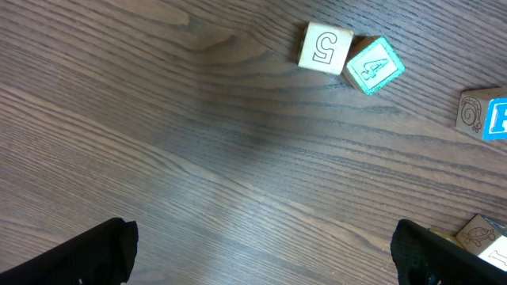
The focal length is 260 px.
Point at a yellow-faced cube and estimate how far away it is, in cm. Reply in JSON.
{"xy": [328, 39], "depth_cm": 17.2}
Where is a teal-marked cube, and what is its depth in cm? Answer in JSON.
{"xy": [374, 66], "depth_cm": 17.4}
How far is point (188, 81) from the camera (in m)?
0.22
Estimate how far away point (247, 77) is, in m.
0.22
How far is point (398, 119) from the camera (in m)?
0.22
